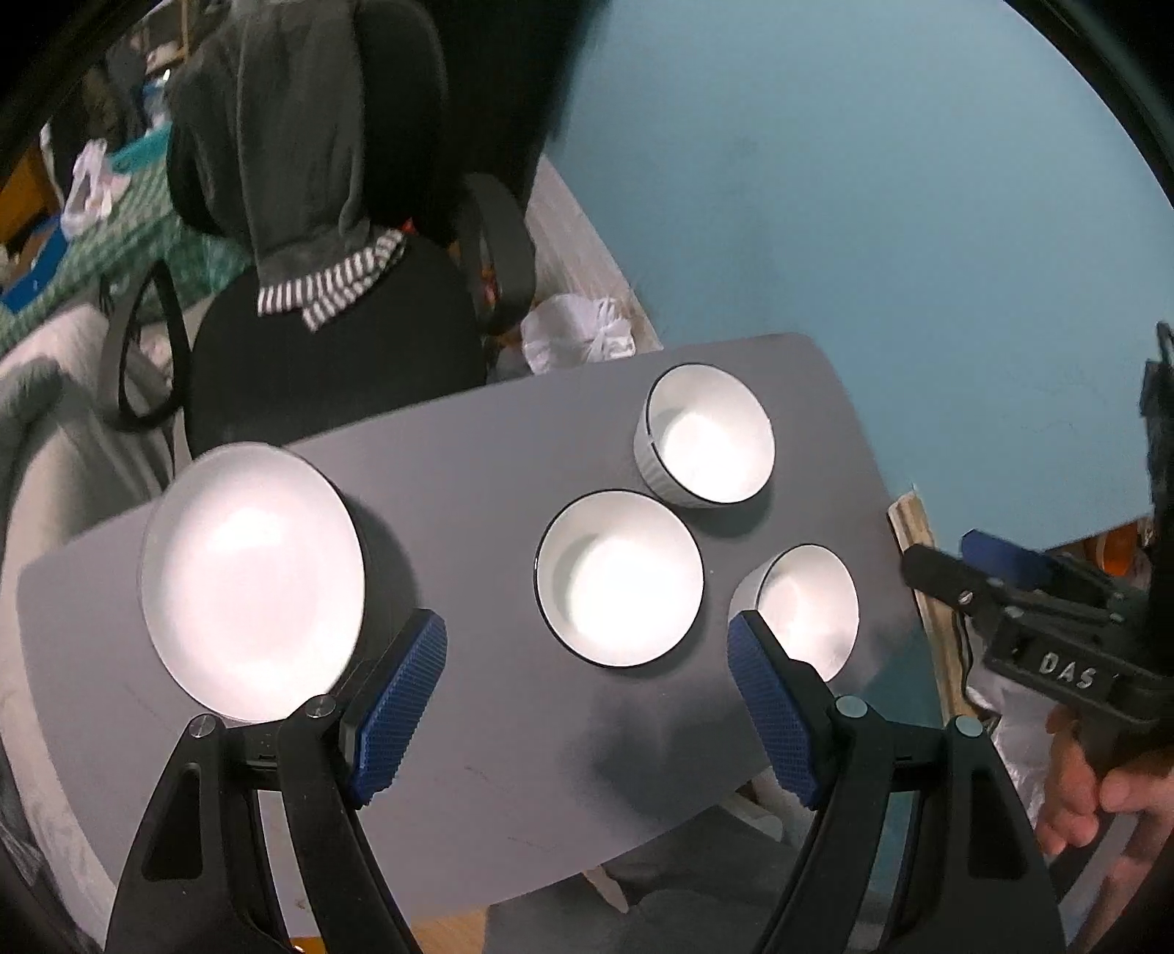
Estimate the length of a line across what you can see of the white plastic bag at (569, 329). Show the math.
Real size: about 18.9 cm
Opposite edges: (522, 339), (625, 319)
Size in the image = sqrt((625 - 522)^2 + (339 - 319)^2) = 105 px
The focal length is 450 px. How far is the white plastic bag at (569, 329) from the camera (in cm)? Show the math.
Distance = focal length * real size / size in the image = 450 * 18.9 / 105 = 81.0 cm
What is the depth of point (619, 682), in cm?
31.0
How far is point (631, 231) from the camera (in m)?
0.689
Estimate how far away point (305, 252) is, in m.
0.525
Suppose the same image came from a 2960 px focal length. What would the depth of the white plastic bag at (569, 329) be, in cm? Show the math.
Distance = focal length * real size / size in the image = 2960 * 18.9 / 105 = 532.8 cm
